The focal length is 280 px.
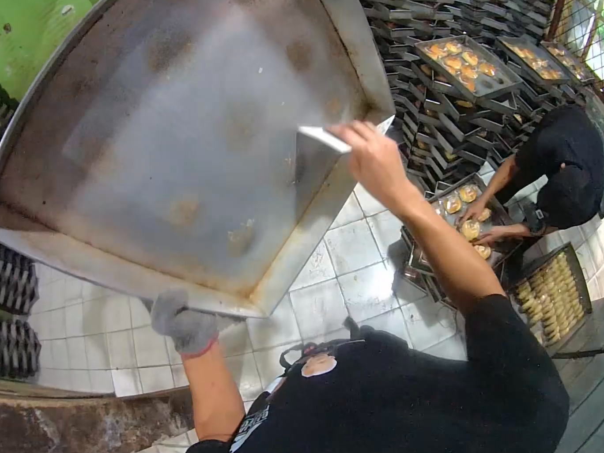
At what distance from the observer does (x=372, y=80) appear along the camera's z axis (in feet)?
1.414

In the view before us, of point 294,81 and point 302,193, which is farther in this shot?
point 302,193

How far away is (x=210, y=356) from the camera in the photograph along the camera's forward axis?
33.3 cm

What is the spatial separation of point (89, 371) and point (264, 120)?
243.0cm

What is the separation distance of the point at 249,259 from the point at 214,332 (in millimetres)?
139

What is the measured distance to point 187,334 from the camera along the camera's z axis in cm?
29.0

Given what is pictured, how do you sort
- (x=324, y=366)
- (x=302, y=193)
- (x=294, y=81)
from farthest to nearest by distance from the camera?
(x=302, y=193), (x=324, y=366), (x=294, y=81)

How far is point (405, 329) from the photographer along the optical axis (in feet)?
4.576

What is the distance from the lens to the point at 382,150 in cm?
37.5

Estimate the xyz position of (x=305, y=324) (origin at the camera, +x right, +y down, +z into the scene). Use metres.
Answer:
(0.025, 0.571, 1.529)

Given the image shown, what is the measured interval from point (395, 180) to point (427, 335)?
130.9 centimetres

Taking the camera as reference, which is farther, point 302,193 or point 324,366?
point 302,193

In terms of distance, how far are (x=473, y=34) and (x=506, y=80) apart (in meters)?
0.648

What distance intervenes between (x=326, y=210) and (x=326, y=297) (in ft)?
3.775

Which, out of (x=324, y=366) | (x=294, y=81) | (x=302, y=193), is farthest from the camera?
(x=302, y=193)

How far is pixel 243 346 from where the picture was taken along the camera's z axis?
1.516 metres

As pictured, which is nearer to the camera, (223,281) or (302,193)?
(223,281)

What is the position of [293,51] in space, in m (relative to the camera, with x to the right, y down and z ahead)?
(-0.008, -0.240, 0.322)

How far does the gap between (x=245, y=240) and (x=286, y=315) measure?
116.5 centimetres

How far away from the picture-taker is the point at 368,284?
60.77 inches

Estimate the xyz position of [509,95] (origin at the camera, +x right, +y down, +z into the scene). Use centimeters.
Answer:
(107.7, -64.4, 98.7)

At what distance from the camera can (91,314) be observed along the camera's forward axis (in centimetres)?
170.1

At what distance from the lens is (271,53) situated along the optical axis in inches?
11.78
